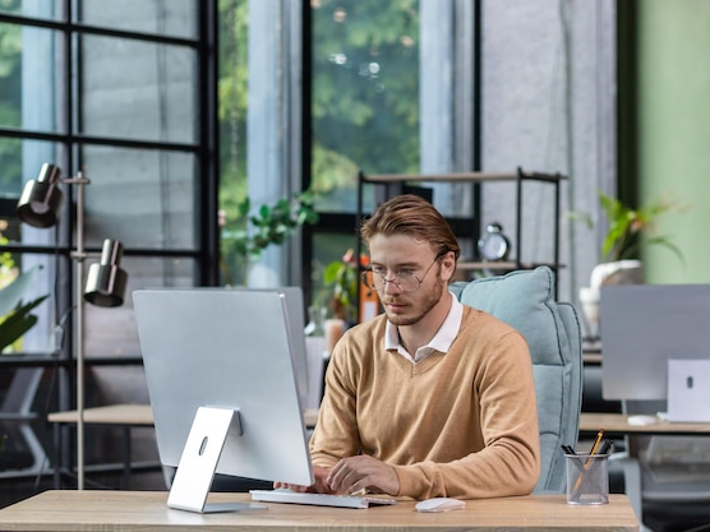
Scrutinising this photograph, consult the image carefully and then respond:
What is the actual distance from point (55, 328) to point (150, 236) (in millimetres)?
708

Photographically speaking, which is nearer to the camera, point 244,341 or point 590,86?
point 244,341

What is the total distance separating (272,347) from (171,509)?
0.35m

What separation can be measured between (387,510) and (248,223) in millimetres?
4419

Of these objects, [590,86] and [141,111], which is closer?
[141,111]

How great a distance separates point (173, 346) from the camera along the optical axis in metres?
2.18

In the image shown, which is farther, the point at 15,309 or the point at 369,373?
the point at 15,309

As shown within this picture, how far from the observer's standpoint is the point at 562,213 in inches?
305

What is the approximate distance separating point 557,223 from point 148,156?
189 centimetres

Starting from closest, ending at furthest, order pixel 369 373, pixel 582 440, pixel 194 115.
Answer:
1. pixel 369 373
2. pixel 582 440
3. pixel 194 115

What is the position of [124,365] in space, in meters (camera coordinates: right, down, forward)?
(-0.99, 0.43, 5.69)

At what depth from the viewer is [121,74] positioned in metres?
5.68

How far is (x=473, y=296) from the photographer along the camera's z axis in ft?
9.99

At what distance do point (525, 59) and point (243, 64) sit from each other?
1.99 metres

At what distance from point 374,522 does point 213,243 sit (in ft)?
13.5

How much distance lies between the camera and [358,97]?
277 inches

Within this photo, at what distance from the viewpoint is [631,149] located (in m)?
7.94

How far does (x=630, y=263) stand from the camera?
6738 mm

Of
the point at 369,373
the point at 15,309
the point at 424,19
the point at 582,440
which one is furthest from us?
the point at 424,19

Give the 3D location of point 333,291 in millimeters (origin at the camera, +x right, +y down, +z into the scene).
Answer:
(-107, 129, 6710)

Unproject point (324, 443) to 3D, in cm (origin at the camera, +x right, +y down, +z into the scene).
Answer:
(-6, 35, 258)

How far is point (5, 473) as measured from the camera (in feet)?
17.3

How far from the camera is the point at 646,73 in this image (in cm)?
782
